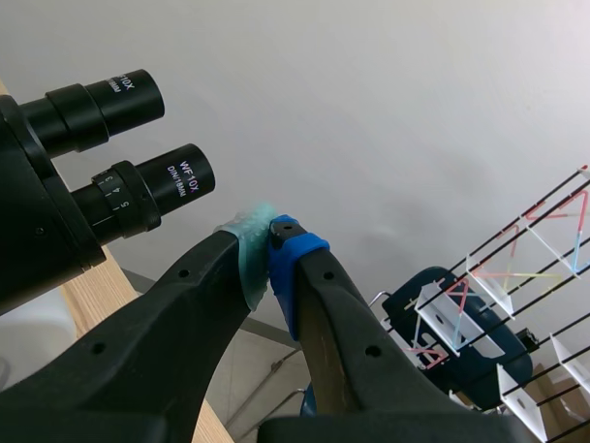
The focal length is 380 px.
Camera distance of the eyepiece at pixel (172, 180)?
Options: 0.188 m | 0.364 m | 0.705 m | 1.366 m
0.188 m

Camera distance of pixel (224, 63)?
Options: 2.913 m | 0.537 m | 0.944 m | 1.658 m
0.944 m

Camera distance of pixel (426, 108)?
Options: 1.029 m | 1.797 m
1.029 m

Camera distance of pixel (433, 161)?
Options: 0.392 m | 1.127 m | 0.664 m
1.127 m

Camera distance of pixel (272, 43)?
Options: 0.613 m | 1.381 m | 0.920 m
0.920 m

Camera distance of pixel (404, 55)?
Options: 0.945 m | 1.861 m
0.945 m

